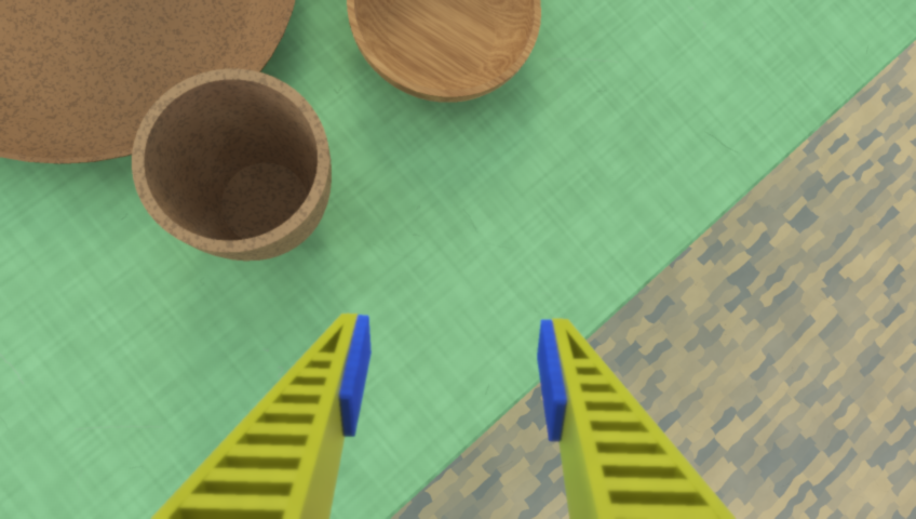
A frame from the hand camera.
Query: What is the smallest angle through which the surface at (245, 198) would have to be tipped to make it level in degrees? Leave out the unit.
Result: 0
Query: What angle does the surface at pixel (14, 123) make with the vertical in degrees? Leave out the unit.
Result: 65
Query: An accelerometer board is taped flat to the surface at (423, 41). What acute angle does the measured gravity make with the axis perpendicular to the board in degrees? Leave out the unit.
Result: 0
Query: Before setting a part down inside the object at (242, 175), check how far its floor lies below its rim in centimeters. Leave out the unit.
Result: 6.9
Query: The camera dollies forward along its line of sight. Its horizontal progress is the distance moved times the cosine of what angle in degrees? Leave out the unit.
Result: 78
